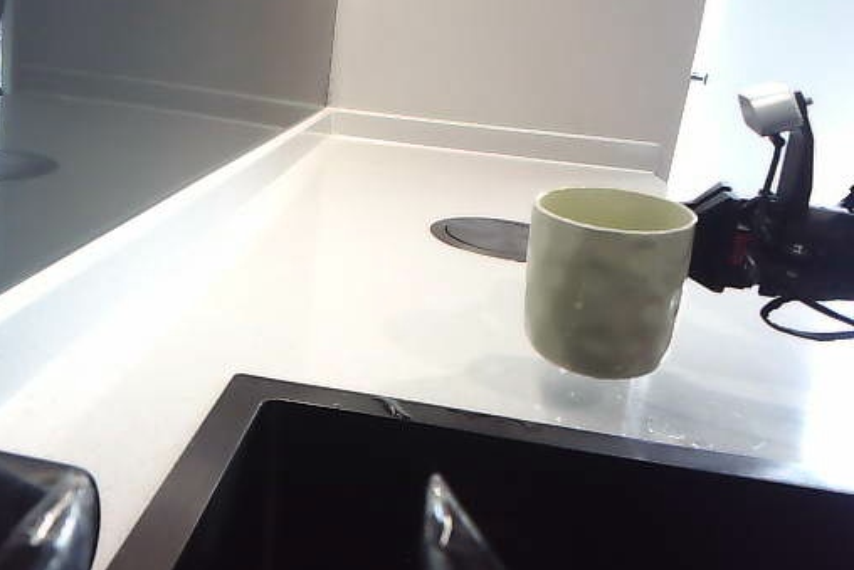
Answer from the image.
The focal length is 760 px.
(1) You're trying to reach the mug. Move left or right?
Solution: right
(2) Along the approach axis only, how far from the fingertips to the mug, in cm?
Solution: 29 cm
